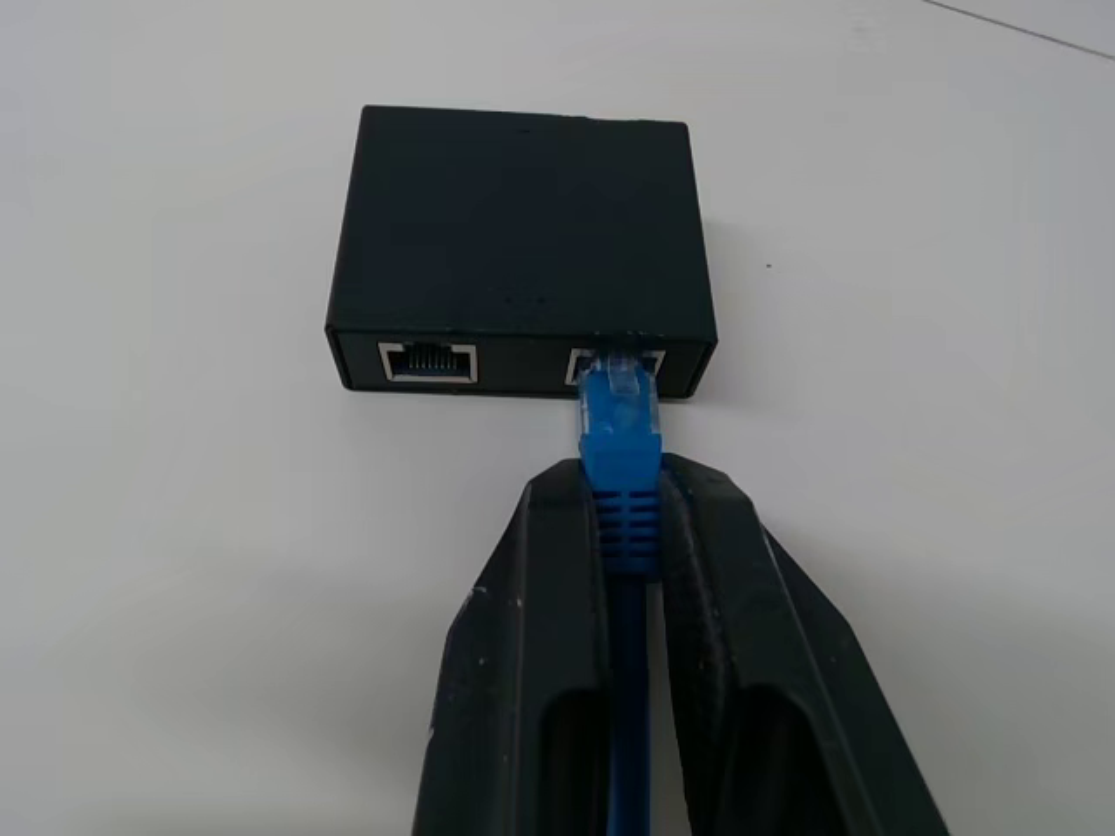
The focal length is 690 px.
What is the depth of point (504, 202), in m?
0.106
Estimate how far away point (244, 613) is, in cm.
9.3
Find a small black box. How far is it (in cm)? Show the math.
Location: (521, 242)
Endpoints: (338, 247), (707, 260)
Apparent span = sqrt((707 - 338)^2 + (260 - 247)^2) = 369 px
Physical span: about 5.5 cm
Distance = focal length * physical span / apparent span = 690 * 5.5 / 369 = 10.3 cm
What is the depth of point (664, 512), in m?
0.082
